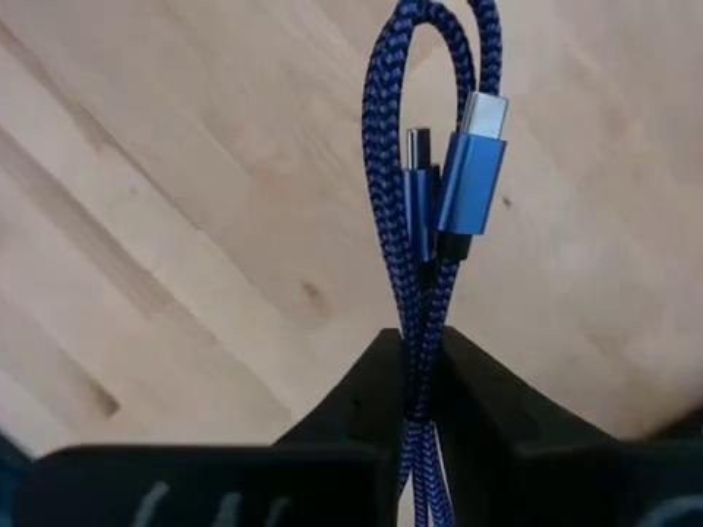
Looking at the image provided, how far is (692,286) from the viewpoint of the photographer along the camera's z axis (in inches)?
10.91

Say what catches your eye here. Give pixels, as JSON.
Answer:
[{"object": "doubled blue braided cable", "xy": [409, 220]}]

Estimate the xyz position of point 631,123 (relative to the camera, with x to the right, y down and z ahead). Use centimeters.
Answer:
(15.4, -7.6, 25.3)

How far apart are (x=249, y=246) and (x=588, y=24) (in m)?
0.224

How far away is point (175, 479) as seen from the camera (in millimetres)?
35

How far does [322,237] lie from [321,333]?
0.064 metres

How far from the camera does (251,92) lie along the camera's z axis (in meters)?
0.266

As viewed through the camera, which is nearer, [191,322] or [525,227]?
[525,227]

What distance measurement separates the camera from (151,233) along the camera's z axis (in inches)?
11.73

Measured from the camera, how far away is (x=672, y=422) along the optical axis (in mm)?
305

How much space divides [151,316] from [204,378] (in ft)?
0.181

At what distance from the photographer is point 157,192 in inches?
11.39

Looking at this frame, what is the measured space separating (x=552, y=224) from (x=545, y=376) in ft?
0.334

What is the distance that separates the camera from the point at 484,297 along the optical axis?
0.291 meters

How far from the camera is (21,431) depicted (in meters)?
0.358

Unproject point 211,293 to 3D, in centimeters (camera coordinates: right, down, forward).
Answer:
(-9.0, 1.9, 30.7)

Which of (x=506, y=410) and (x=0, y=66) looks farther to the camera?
(x=0, y=66)

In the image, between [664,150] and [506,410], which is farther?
[664,150]
